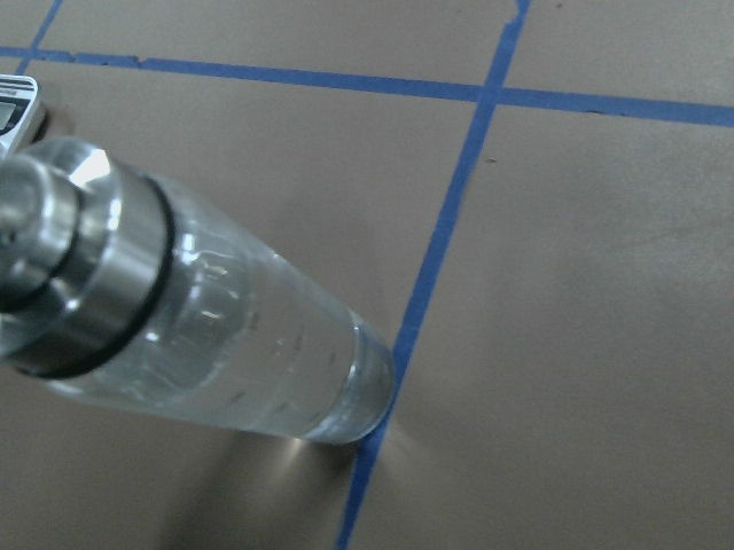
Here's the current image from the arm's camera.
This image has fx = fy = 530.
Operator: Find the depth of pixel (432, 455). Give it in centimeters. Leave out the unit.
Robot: 23.0
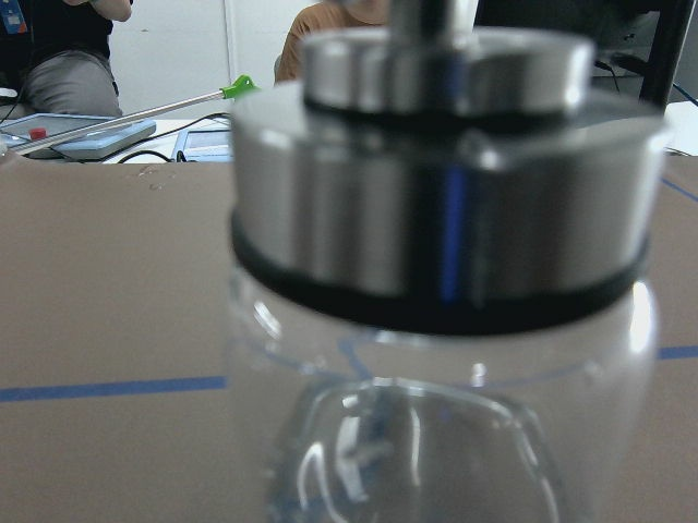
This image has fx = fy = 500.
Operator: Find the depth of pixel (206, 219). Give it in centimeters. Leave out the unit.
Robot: 47.2
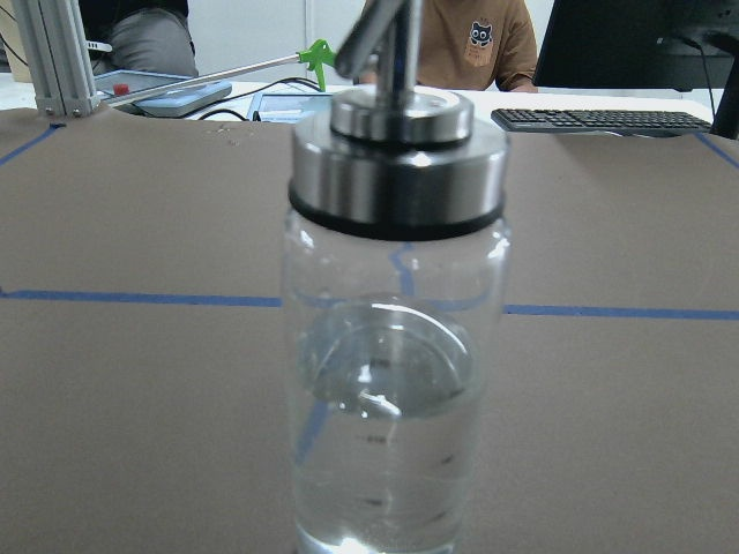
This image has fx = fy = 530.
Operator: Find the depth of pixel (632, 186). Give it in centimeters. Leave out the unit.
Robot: 55.6
